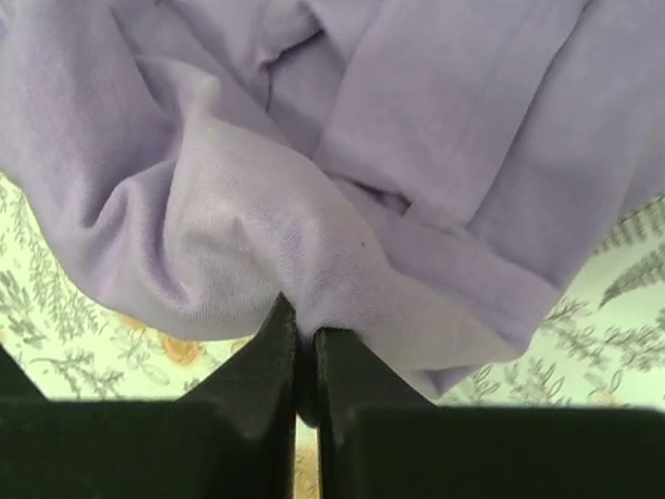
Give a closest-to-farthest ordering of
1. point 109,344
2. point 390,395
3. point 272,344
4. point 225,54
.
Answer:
1. point 390,395
2. point 272,344
3. point 225,54
4. point 109,344

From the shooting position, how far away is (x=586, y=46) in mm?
225

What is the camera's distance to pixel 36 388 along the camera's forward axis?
0.401m

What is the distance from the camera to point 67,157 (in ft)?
0.559

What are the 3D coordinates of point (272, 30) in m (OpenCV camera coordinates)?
(-0.028, -0.101, 0.266)

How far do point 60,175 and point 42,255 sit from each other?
236mm

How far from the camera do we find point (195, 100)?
0.608 ft

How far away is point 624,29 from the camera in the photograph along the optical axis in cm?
22.0

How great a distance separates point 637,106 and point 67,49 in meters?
0.202

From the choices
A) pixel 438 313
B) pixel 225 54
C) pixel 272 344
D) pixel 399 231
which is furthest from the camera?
pixel 225 54

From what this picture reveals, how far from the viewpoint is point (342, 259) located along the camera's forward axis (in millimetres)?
126

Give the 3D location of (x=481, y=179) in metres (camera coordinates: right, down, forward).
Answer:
(0.060, -0.028, 0.236)

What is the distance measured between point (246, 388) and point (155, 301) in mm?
75

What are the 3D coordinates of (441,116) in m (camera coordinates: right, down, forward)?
(0.044, -0.054, 0.238)

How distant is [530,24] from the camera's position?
0.232 metres

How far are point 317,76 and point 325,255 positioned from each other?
164mm

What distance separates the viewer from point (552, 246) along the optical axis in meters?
0.229

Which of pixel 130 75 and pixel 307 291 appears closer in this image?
pixel 307 291

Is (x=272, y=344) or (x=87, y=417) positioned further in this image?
(x=272, y=344)

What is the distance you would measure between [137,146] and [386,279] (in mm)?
97

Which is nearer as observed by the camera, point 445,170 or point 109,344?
point 445,170

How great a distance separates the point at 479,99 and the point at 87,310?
0.271 m

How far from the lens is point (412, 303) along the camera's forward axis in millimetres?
139
